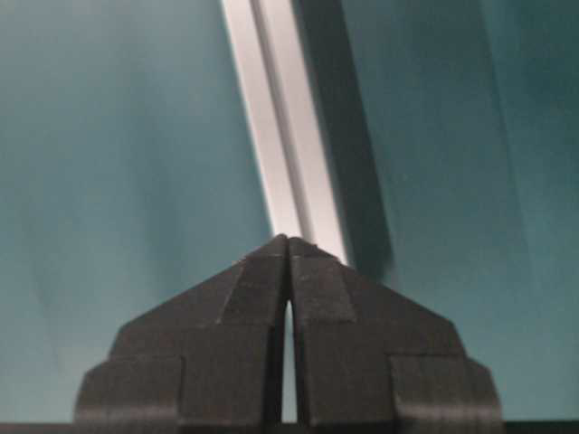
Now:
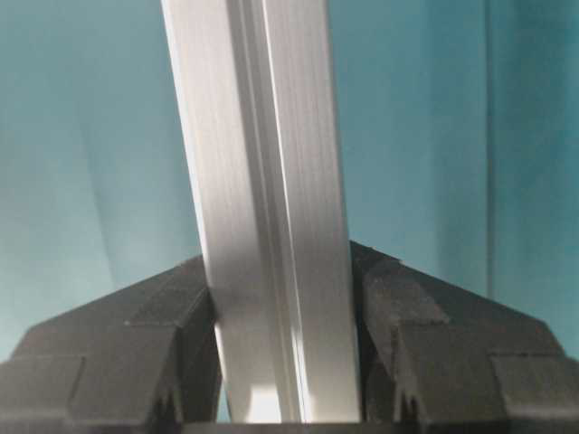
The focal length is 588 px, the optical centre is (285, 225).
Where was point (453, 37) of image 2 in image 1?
out of view
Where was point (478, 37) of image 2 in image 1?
out of view
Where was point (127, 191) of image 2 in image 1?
[84, 263]
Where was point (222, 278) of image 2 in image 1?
moved
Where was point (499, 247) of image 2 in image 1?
out of view
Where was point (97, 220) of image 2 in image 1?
[44, 312]
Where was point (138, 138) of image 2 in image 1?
[95, 180]
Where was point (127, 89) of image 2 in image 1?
[72, 107]
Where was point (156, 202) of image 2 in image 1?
[128, 276]
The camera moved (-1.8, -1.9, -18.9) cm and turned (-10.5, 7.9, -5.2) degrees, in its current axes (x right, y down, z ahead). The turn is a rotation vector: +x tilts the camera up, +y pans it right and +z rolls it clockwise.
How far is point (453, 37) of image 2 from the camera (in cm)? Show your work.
In image 1: out of view, so can't triangulate
Depth by eye ≈ 45.1 cm
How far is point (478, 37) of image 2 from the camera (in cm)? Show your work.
In image 1: out of view, so can't triangulate
Depth by eye ≈ 44.9 cm
